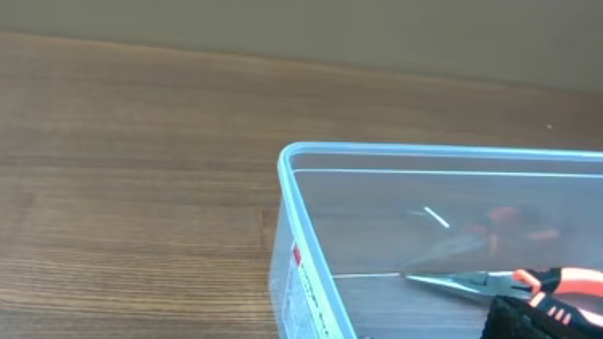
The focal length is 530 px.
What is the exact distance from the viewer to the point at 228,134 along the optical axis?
46.8 centimetres

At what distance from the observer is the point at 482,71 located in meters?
0.700

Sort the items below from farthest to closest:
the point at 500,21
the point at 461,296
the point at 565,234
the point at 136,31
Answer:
the point at 500,21 → the point at 136,31 → the point at 565,234 → the point at 461,296

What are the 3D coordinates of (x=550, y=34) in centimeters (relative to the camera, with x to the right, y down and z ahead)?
(30.9, -17.0, 68.3)

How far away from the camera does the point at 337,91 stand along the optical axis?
587mm

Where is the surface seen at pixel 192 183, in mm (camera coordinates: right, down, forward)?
(-85, 10, 401)

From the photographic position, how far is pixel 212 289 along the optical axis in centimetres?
32.1

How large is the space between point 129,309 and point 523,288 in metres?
0.255

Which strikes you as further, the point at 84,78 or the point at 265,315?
the point at 84,78

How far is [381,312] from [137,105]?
0.286 m

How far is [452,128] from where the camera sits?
0.567 meters

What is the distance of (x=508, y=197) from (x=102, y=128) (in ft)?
1.045

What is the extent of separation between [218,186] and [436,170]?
0.536 ft

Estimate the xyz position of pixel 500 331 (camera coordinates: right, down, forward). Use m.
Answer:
(0.034, 0.028, 0.096)

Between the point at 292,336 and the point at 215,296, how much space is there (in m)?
0.066

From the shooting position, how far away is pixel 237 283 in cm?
32.9

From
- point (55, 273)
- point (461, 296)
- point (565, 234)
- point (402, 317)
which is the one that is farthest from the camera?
point (565, 234)

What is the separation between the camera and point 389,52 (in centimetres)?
65.8

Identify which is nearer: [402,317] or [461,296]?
[402,317]

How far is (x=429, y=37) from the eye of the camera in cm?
65.6

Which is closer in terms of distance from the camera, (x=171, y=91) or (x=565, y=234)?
(x=565, y=234)

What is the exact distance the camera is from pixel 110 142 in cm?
41.9

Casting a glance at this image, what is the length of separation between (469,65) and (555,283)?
37.9 centimetres
